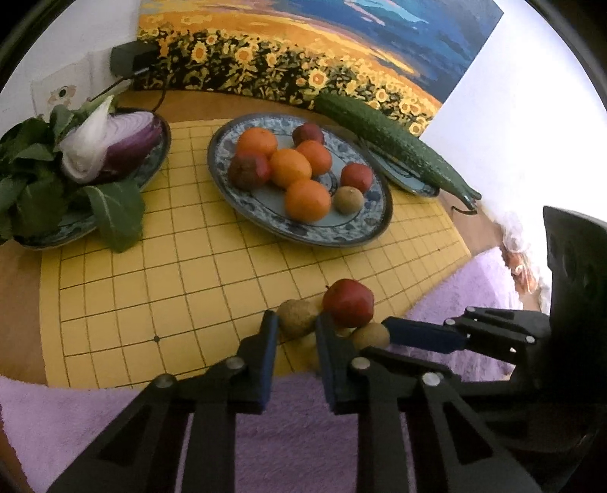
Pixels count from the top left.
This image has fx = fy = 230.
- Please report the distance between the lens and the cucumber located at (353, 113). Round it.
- approximately 23 cm
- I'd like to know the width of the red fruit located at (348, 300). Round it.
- approximately 3 cm
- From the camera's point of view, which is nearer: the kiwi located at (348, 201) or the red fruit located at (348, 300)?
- the red fruit
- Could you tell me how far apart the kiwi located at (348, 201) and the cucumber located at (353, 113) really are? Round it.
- approximately 14 cm
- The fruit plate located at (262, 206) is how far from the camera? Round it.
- approximately 17 cm
